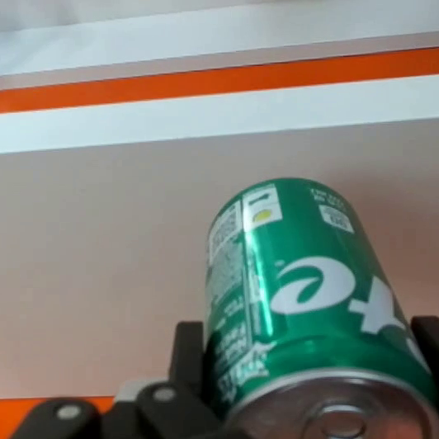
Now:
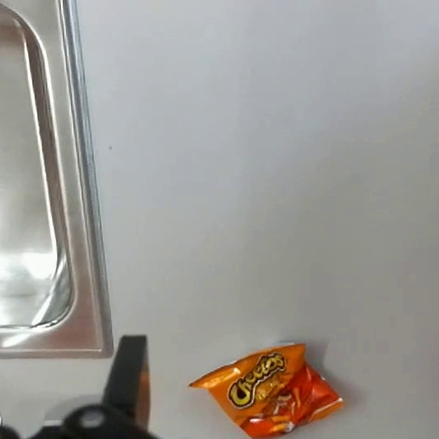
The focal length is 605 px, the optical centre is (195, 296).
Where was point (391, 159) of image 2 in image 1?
out of view
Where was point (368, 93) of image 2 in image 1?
out of view
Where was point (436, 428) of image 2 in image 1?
out of view
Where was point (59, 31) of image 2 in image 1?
out of view
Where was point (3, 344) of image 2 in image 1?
out of view
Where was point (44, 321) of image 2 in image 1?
out of view
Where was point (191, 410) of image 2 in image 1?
out of view
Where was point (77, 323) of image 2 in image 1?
out of view
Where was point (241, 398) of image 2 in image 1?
out of view
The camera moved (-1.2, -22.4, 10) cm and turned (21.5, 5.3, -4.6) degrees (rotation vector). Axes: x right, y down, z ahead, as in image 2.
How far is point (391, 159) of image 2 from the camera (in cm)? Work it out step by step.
In image 1: out of view, so can't triangulate
Depth ≈ 51.0 cm
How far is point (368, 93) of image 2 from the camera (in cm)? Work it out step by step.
In image 1: out of view, so can't triangulate
Depth ≈ 48.6 cm
